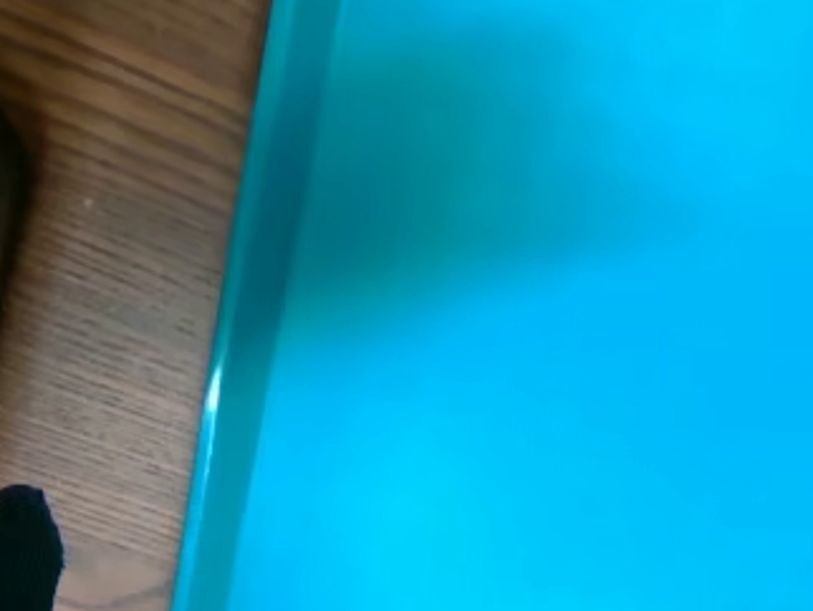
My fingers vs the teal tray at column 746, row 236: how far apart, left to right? right 0.087 m
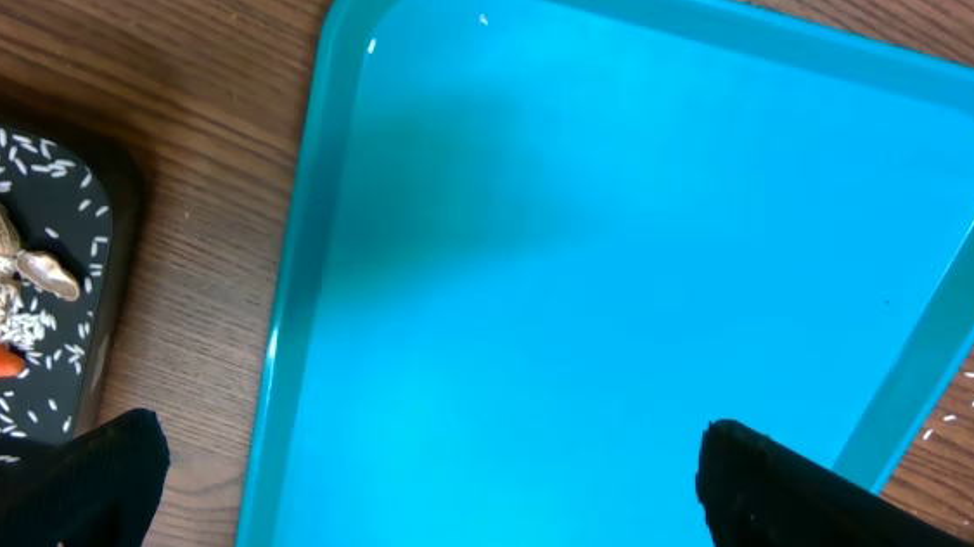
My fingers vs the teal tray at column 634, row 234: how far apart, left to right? right 0.085 m
